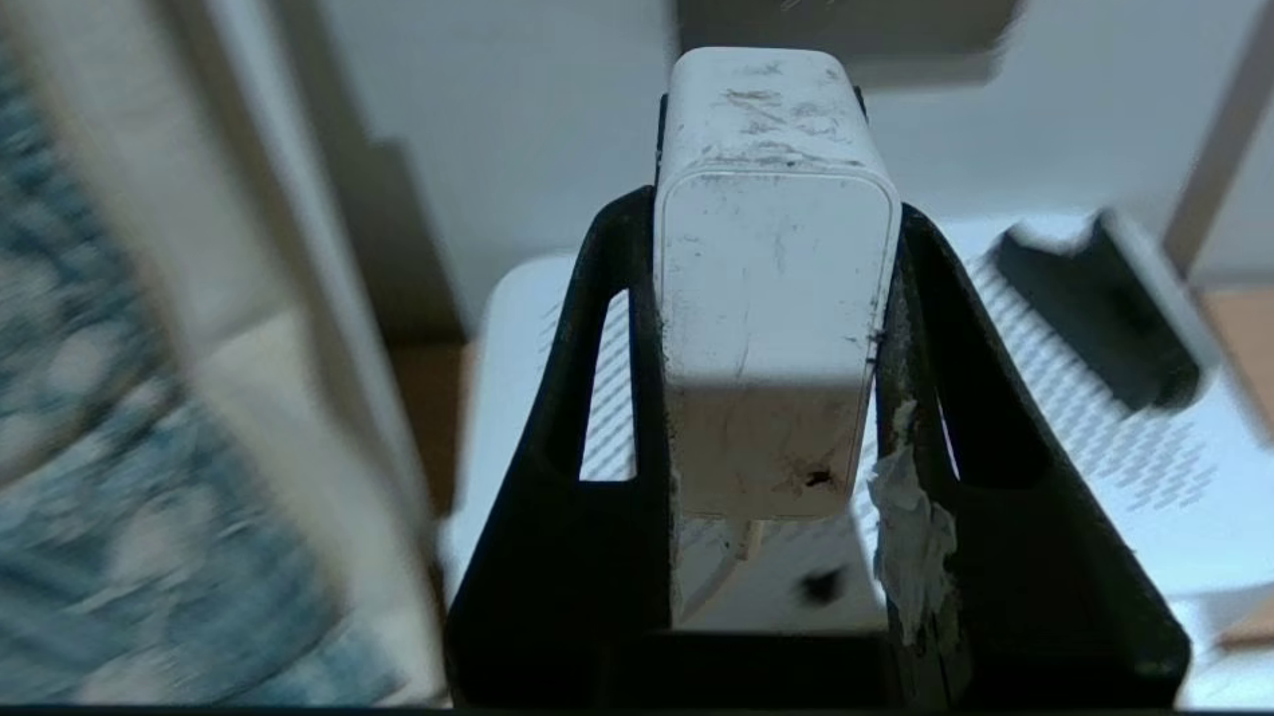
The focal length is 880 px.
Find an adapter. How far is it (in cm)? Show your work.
Pixel: (777, 259)
Edges: (653, 281), (888, 289)
Apparent span = sqrt((888 - 653)^2 + (289 - 281)^2) = 235 px
Actual span: about 3.0 cm
Depth = focal length * actual span / apparent span = 880 * 3.0 / 235 = 11.2 cm
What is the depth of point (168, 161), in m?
0.143
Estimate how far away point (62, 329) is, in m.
0.136
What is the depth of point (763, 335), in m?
0.113
